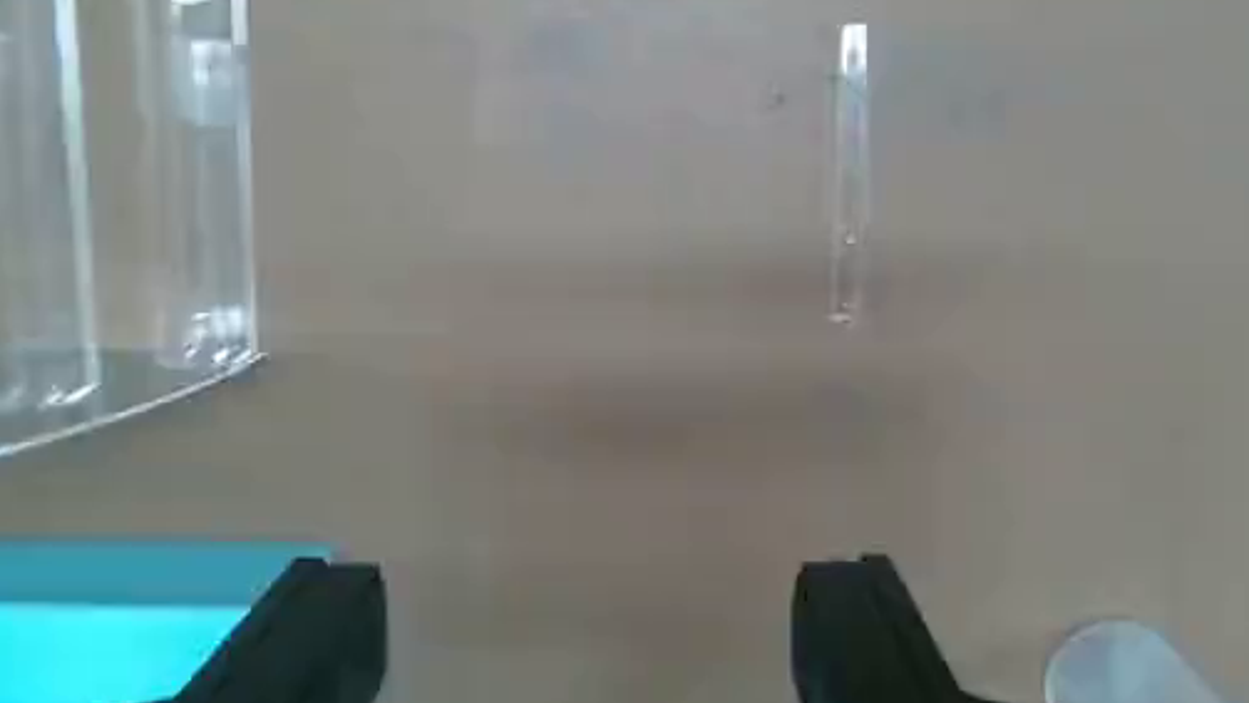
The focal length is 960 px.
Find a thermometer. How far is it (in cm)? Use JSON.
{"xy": [847, 177], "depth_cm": 56.1}
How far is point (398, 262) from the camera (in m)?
0.571
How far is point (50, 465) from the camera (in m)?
0.595
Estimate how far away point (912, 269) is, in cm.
57.0
